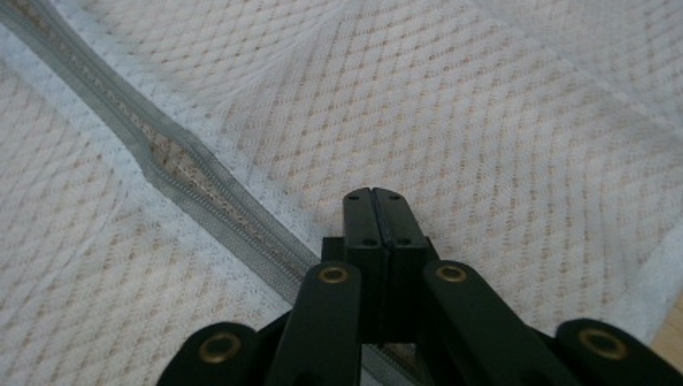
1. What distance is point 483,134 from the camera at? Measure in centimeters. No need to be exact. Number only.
16
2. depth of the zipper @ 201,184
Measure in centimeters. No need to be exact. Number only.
13
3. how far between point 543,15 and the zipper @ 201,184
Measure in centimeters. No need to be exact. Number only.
18
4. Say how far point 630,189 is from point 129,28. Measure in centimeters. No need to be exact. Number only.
24
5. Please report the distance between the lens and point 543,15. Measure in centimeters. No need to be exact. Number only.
17
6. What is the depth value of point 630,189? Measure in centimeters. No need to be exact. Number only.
14
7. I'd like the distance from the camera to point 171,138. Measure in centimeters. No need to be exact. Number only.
14
